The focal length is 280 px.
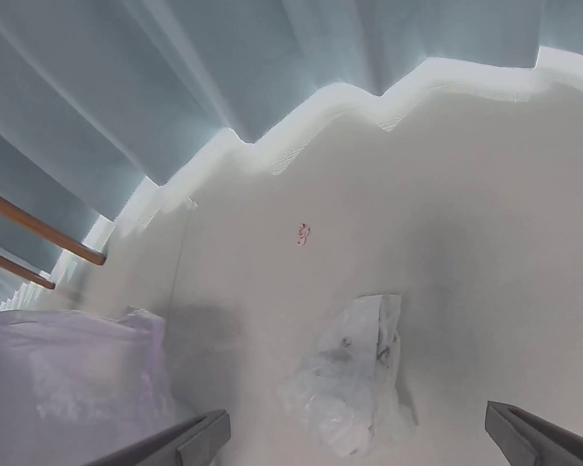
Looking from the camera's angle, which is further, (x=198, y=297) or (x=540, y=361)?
(x=198, y=297)

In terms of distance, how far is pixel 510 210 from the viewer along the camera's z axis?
0.24m

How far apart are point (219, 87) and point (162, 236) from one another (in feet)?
0.94

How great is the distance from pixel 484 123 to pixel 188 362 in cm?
50.7

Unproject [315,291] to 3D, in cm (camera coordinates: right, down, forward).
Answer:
(2.5, 6.3, 29.7)

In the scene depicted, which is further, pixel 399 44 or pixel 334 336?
pixel 399 44

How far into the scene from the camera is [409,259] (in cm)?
26.3

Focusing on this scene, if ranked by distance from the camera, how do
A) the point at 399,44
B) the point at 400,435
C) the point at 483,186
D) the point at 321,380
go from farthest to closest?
1. the point at 399,44
2. the point at 483,186
3. the point at 321,380
4. the point at 400,435

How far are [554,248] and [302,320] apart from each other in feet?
0.89

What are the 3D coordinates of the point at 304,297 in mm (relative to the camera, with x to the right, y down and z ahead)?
(14, 69, 299)

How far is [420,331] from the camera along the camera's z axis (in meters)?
0.22

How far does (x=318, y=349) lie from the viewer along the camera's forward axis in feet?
0.73

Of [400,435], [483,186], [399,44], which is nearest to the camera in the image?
[400,435]

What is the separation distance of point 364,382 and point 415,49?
474 millimetres

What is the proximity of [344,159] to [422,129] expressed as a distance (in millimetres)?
120

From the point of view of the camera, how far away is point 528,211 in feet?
0.74

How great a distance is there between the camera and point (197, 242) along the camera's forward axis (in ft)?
1.49

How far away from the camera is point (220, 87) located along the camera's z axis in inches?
15.11

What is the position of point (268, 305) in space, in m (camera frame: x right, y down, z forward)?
(-0.028, 0.082, 0.317)

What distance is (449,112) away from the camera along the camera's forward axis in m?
0.36

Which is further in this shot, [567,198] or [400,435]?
[567,198]

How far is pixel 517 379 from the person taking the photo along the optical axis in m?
0.15

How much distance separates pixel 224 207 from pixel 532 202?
43.6cm
